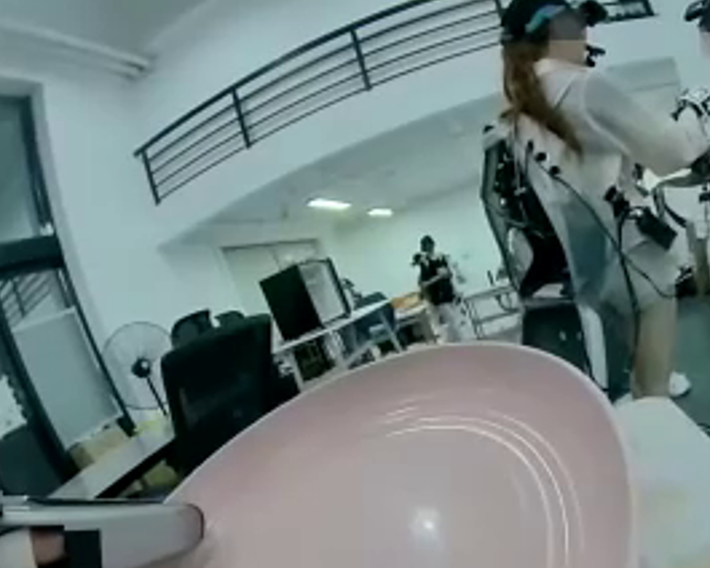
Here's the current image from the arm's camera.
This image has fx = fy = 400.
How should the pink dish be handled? Grip it gently but firmly by the rim and keep it steady so it doesn't slip or knock into anything.
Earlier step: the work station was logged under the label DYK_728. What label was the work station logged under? DYK_728
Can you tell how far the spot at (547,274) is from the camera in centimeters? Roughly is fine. 97 centimetres, roughly.
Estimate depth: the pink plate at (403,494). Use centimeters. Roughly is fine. Looks like 15 centimetres.
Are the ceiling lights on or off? On
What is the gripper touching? The gripper appears to be touching the edge of a smooth pink dish.
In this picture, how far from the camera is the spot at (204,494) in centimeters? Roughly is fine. The spot at (204,494) sits about 19 centimetres away.
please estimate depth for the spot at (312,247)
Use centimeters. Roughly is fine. Estimated at 648 centimetres.
